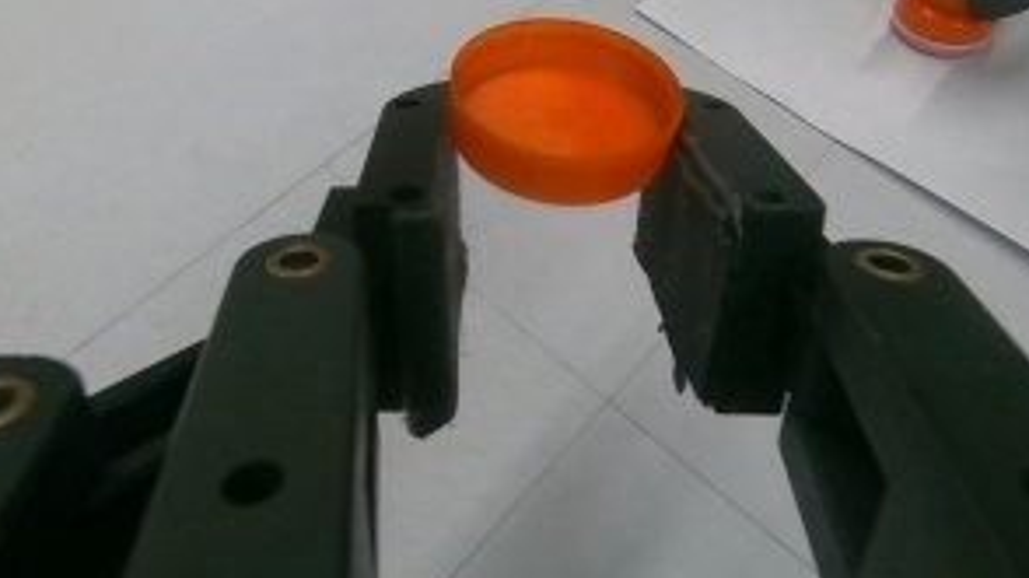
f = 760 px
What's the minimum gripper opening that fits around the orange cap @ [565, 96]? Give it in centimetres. 3.2 cm
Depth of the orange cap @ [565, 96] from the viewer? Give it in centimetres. 11.0 cm
